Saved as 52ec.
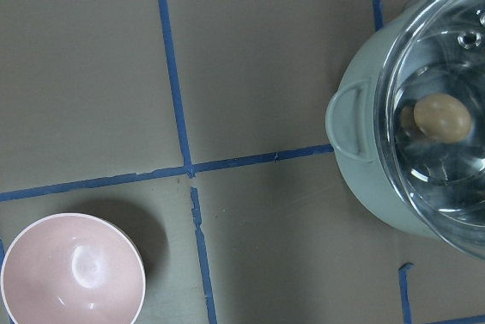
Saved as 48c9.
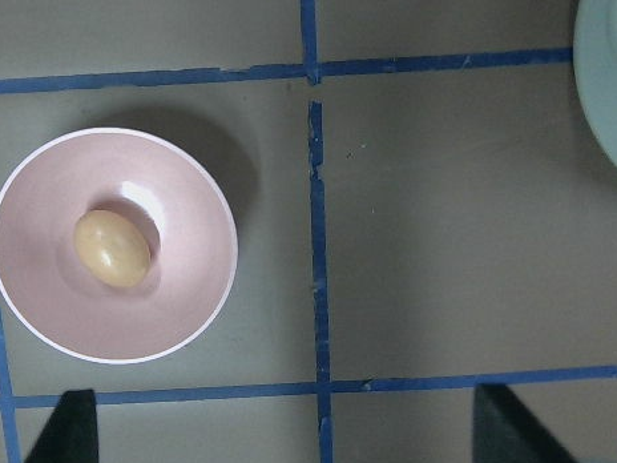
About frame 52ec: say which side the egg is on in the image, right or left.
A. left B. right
B. right
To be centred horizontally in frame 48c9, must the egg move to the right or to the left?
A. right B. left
A. right
